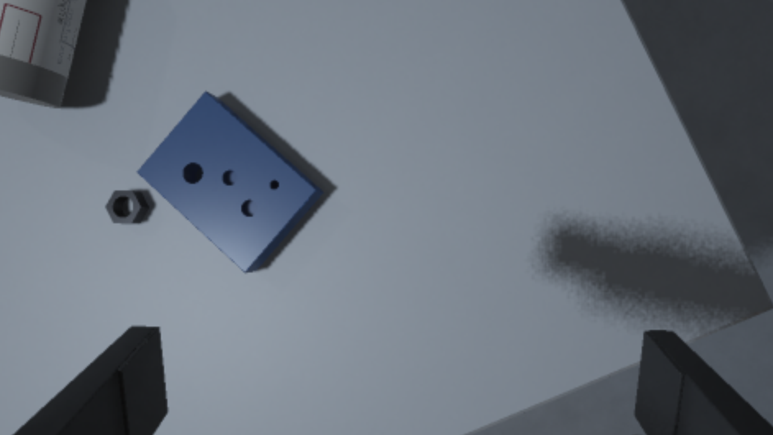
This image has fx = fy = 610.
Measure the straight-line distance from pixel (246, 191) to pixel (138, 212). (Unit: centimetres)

5.8

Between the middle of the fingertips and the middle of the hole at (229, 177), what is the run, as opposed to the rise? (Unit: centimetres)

11.4

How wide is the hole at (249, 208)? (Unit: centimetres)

0.8

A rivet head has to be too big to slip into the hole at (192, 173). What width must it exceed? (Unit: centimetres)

1.0

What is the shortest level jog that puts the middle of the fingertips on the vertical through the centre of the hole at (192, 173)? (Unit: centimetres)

13.1

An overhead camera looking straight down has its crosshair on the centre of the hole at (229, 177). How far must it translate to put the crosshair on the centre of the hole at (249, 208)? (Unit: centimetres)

1.7

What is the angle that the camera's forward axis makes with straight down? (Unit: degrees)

8

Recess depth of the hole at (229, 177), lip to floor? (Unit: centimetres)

0.5

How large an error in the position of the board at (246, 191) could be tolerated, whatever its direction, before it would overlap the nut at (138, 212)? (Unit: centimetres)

1.0

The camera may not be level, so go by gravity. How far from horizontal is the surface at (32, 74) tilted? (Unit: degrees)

65

